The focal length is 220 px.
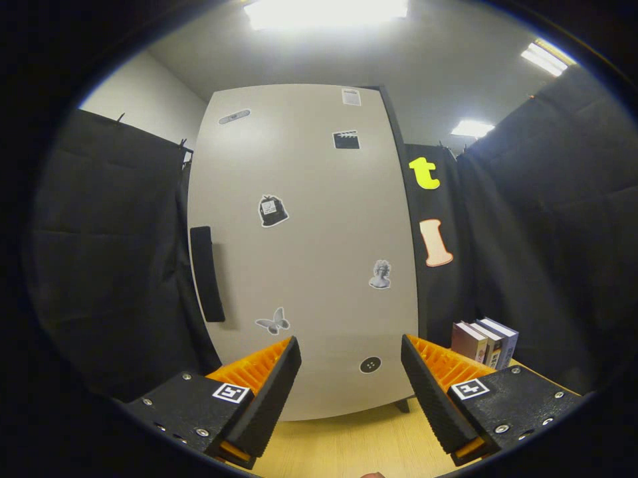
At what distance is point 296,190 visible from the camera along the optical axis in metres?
0.33

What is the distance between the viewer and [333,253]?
1.086ft

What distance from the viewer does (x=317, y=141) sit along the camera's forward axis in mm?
348

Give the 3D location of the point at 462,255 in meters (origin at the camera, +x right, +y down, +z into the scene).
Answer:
(0.771, 0.096, 0.996)

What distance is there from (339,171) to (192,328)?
134.1 centimetres

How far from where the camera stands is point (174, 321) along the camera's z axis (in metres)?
1.01

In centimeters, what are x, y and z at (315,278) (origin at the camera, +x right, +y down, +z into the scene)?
(-0.6, 6.8, 32.3)

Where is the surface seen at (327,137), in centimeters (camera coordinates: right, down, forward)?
(0.8, -20.8, 35.1)

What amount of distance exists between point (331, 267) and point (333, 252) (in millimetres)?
26

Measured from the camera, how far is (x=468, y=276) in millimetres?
966

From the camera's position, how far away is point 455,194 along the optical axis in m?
1.07

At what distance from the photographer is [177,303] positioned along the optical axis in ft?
3.55

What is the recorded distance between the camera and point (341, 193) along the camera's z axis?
343 mm

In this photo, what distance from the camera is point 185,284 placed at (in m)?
1.15

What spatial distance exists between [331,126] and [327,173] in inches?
4.61
